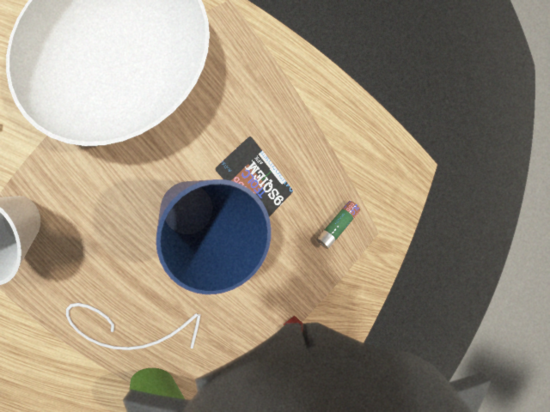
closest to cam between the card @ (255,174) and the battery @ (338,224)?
card
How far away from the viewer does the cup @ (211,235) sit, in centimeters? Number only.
26.8
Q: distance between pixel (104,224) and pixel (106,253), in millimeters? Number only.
31
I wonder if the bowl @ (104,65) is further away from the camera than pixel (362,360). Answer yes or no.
yes
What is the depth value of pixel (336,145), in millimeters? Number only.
355
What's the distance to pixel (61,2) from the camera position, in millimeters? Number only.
149
